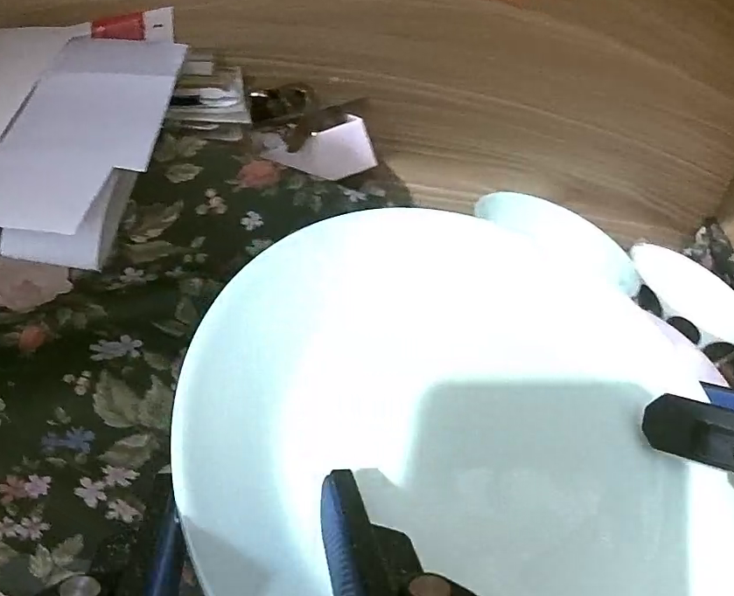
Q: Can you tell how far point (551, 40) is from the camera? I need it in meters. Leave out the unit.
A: 0.372
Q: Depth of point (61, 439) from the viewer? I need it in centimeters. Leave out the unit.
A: 21.9
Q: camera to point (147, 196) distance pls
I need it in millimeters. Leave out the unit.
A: 243
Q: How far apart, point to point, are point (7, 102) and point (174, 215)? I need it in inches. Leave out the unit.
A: 4.0
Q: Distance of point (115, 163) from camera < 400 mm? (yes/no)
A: yes
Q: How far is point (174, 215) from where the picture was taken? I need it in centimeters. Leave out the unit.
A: 25.5
